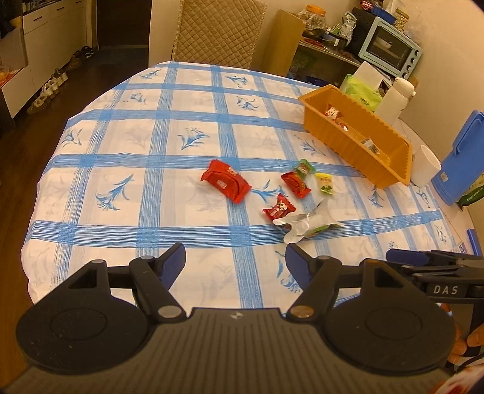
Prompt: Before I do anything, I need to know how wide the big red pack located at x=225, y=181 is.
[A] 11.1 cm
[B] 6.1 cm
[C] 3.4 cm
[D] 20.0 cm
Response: [C] 3.4 cm

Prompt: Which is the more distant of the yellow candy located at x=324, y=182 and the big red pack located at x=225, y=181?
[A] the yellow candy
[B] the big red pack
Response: [A] the yellow candy

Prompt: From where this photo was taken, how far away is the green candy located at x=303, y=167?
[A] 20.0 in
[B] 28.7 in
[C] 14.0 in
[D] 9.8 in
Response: [C] 14.0 in

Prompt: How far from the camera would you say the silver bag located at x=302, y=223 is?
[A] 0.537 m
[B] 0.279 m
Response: [B] 0.279 m

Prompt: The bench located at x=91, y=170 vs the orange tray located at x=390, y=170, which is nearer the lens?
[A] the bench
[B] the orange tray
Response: [A] the bench

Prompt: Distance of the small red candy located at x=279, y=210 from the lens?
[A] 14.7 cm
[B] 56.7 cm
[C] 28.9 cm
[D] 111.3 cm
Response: [C] 28.9 cm

